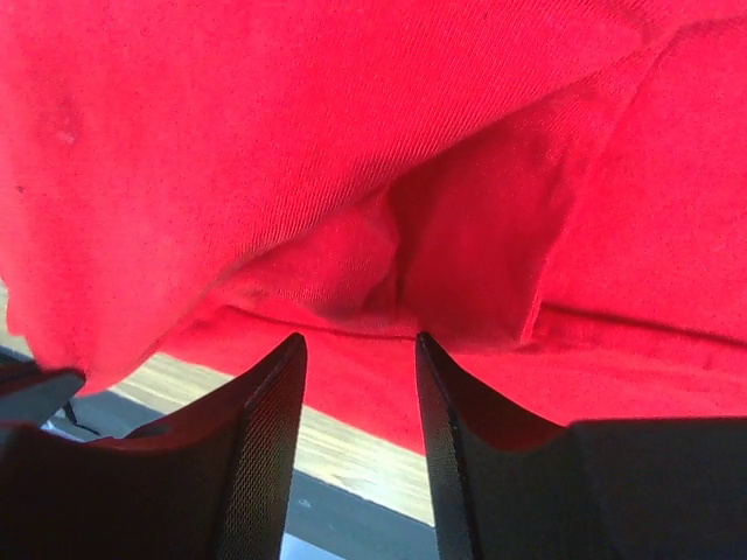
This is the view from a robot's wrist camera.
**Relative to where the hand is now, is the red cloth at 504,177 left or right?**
Right

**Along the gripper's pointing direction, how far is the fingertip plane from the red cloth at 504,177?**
About 0.007 m

